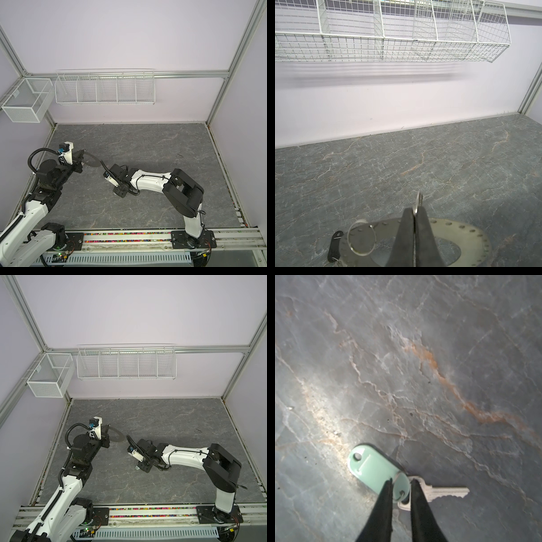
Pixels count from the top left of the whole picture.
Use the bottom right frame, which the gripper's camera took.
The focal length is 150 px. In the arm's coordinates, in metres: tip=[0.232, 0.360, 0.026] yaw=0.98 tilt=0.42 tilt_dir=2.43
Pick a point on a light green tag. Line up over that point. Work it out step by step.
Light green tag: at (375, 466)
Spot straight below the gripper: (398, 478)
Offset right in the picture ≈ -0.016 m
Offset up in the picture ≈ 0.007 m
Picture right, in the arm's axes = (cos(yaw), sin(yaw)) = (cos(0.98), sin(0.98)) = (0.557, 0.830)
Picture up, in the arm's axes = (-sin(yaw), cos(yaw)) = (-0.830, 0.557)
Move = offset right · picture right + offset up · picture up = -0.016 · (0.557, 0.830) + 0.007 · (-0.830, 0.557) = (-0.015, -0.009) m
Target = tip + move = (0.232, 0.360) + (-0.015, -0.009) = (0.217, 0.351) m
Distance to move = √((-0.015)² + (-0.009)²) = 0.017 m
Lined up before moving (within 0.02 m)? 0.017 < 0.02, so yes
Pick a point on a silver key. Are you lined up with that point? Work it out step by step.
Silver key: at (443, 492)
Spot straight below the gripper: (398, 478)
Offset right in the picture ≈ 0.034 m
Offset up in the picture ≈ -0.013 m
Picture right, in the arm's axes = (cos(yaw), sin(yaw)) = (cos(0.98), sin(0.98)) = (0.557, 0.830)
Picture up, in the arm's axes = (-sin(yaw), cos(yaw)) = (-0.830, 0.557)
Move = offset right · picture right + offset up · picture up = 0.034 · (0.557, 0.830) + (-0.013) · (-0.830, 0.557) = (0.030, 0.021) m
Target = tip + move = (0.232, 0.360) + (0.030, 0.021) = (0.262, 0.381) m
Distance to move = √(0.030² + 0.021²) = 0.037 m
Lined up (within 0.02 m)? 0.037 ≥ 0.02, so no
